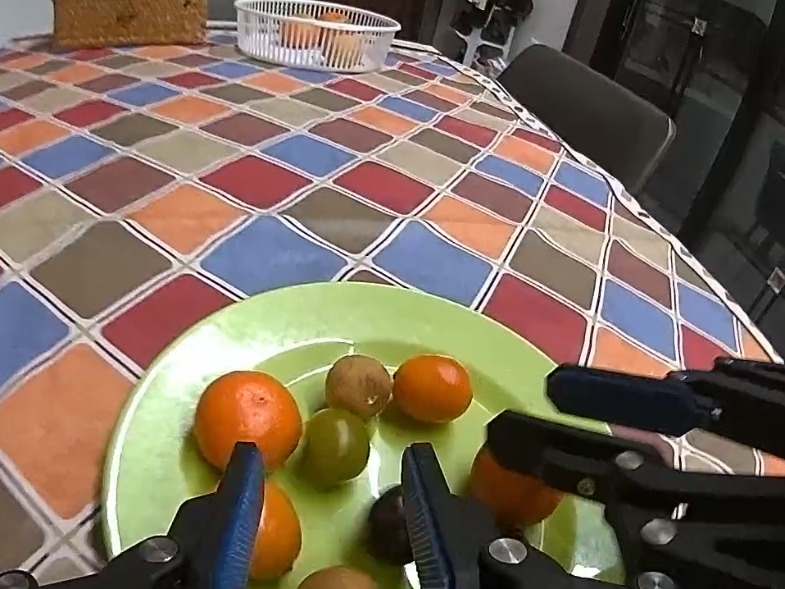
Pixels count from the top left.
In the real scene, the white basket at (286, 32) and the green fruit at (336, 454) are separated by 0.632 m, point to point.
The green fruit at (336, 454) sits 0.180 m from the camera.
For the green fruit at (336, 454), the width is 0.024 m.
